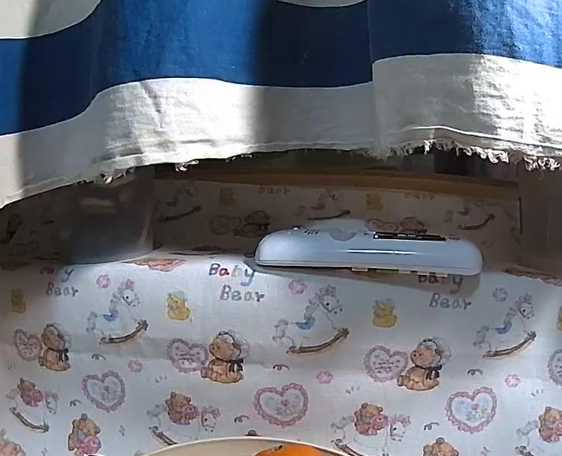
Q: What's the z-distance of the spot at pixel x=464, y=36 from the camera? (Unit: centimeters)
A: Roughly 20.4 centimeters from the viewpoint.
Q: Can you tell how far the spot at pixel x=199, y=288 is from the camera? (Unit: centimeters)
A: About 28.6 centimeters from the camera.
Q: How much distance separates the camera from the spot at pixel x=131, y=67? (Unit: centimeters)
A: Around 22.5 centimeters.
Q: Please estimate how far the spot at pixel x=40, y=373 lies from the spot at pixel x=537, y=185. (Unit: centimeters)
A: The distance is about 39.8 centimeters.
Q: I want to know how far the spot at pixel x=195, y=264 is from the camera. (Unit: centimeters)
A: Looks like 29.4 centimeters.
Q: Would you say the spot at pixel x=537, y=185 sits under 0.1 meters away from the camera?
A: No.
